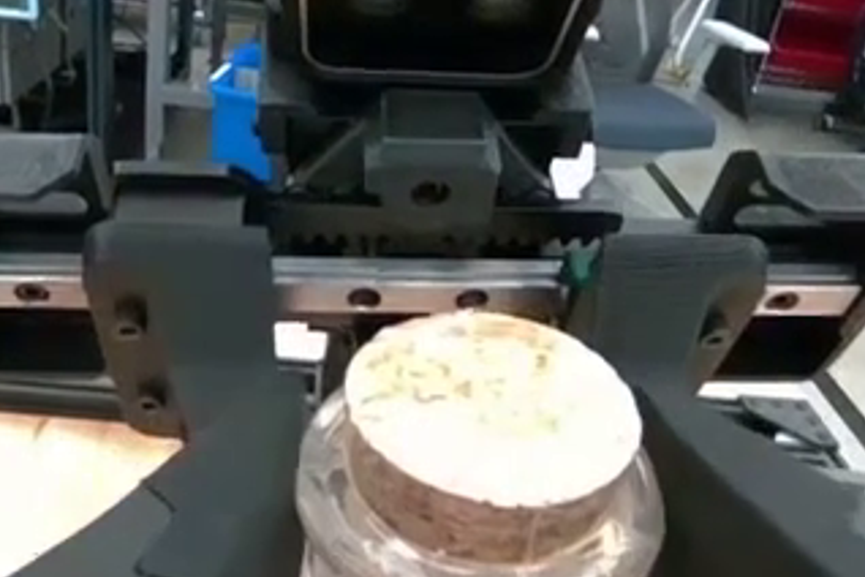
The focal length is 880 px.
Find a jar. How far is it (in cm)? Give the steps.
Pixel: (480, 510)
Edge pixels: (303, 527), (659, 542)
Size in the image = √((659 − 303)² + (542 − 527)²) = 356 px
Physical size ≈ 3.5 cm
Distance from the camera = focal length × physical size / size in the image = 880 × 3.5 / 356 = 8.7 cm
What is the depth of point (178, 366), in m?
0.142
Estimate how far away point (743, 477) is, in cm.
7.8
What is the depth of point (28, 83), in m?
2.645
